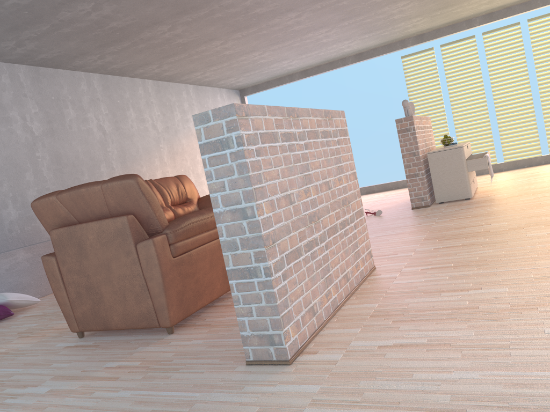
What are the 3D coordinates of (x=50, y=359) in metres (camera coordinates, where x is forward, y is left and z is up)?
(2.65, 1.25, -0.86)

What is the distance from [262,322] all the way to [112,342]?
4.02ft

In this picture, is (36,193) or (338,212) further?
(36,193)

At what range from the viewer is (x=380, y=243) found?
12.9 feet

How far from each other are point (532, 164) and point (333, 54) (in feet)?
11.9

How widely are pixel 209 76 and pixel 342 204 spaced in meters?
5.57

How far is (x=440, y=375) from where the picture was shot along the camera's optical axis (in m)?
1.57

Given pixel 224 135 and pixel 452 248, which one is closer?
pixel 224 135

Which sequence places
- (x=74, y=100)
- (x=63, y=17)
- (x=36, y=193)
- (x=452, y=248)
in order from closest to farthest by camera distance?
(x=452, y=248)
(x=63, y=17)
(x=36, y=193)
(x=74, y=100)

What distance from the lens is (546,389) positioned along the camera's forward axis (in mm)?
1364

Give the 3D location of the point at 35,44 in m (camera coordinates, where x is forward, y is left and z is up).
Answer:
(4.69, 2.36, 1.59)

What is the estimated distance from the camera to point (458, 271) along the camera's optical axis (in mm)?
2699

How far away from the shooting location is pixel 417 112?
26.6 feet

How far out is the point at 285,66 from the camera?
8171 millimetres

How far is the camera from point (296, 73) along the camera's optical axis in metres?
8.90

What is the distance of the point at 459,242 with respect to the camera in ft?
11.2

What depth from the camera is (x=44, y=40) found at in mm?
4643

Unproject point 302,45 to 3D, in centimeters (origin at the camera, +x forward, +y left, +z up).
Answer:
(697, -40, 235)

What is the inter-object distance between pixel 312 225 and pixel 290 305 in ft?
1.60

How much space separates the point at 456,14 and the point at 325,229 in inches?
234

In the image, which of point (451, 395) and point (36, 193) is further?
point (36, 193)

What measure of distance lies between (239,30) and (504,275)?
4.31 meters

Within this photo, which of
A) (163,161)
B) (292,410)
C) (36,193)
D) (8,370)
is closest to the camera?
(292,410)
